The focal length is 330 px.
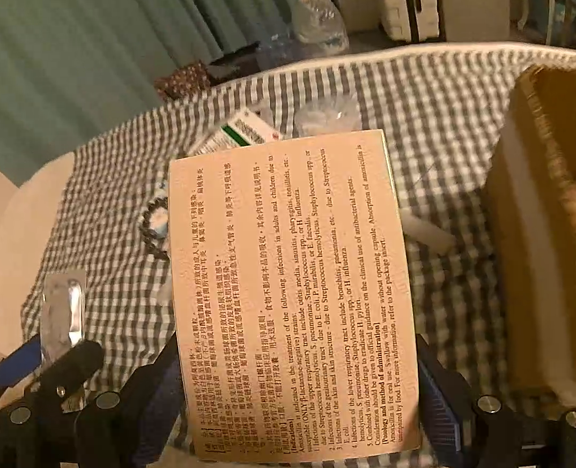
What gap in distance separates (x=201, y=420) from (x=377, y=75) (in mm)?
462

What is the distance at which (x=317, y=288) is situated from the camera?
0.092 meters

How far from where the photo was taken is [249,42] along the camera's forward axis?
1.958 metres

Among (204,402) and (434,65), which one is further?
(434,65)

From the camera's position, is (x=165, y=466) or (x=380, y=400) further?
(x=165, y=466)

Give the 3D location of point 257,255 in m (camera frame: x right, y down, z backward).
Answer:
(-0.009, 0.006, -0.095)

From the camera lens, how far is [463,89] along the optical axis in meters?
0.360

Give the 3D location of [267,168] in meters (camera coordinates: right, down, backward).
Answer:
(-0.006, -0.020, -0.100)

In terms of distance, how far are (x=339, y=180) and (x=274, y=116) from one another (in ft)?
1.289

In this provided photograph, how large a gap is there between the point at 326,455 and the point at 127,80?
1.545 metres

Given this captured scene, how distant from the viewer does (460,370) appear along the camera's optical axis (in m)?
0.230

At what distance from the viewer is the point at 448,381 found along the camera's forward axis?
0.257 feet

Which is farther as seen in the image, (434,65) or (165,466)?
(434,65)

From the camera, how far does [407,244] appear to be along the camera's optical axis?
11.94 inches

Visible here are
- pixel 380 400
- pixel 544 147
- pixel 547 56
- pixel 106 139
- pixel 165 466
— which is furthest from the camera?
pixel 106 139

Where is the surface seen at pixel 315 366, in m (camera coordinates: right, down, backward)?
(0.008, 0.037, -0.088)

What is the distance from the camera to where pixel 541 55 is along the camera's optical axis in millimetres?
351

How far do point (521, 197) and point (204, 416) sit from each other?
0.229 metres

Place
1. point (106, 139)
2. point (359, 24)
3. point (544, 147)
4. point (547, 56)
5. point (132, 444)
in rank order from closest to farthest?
point (132, 444) < point (544, 147) < point (547, 56) < point (106, 139) < point (359, 24)

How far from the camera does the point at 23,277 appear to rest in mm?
505

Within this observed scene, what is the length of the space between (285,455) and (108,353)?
36.6 centimetres

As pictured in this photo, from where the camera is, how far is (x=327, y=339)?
0.292ft

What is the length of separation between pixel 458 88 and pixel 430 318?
30.3 cm
